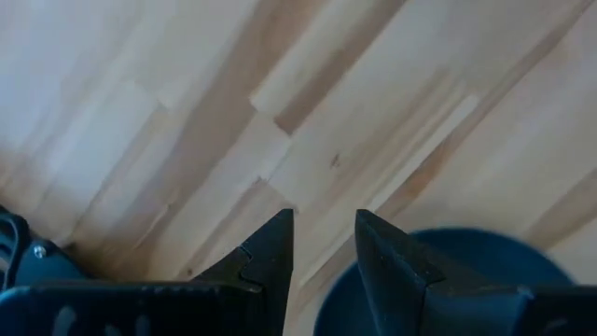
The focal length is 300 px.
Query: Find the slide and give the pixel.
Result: No slide in view, so I can't say.
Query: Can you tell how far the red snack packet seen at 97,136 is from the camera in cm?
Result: This image doesn't seem to have a red snack packet in it.
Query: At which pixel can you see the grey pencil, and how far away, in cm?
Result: I can't spot any grey pencil.
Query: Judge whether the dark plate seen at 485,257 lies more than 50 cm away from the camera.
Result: No
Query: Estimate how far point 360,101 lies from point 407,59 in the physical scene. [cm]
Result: 4.5 cm or so.
